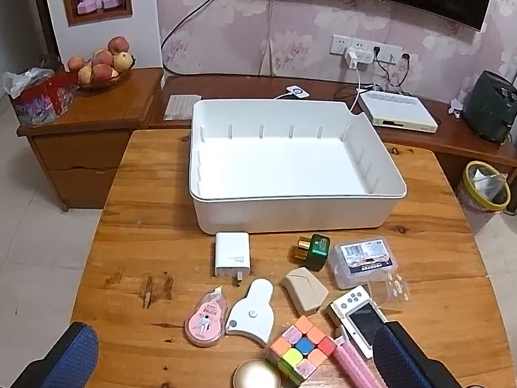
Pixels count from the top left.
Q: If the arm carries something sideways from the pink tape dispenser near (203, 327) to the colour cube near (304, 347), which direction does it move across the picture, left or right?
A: right
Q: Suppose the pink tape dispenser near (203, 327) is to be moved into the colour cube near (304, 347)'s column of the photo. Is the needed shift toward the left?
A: no
